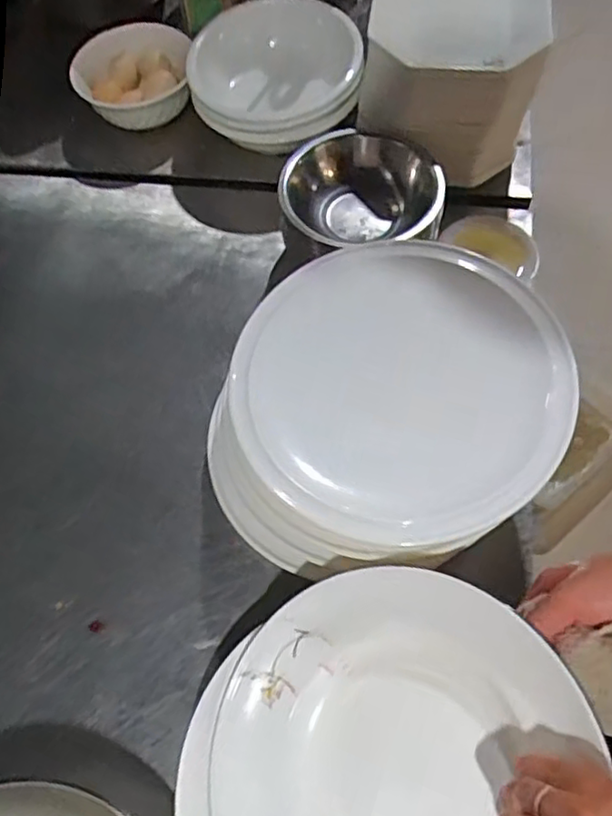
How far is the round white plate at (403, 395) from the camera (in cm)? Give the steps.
Edge pixels: (227, 393), (579, 393)
Real size: about 31.2 cm
Size in pixels = 579 - 227 = 352 px
Focal length: about 650 px
Depth = focal length * real size / size in pixels = 650 * 31.2 / 352 = 57.6 cm
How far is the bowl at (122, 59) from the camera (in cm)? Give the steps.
Edge pixels: (68, 76), (186, 76)
Real size: about 16.7 cm
Size in pixels = 186 - 68 = 118 px
Depth = focal length * real size / size in pixels = 650 * 16.7 / 118 = 92.0 cm
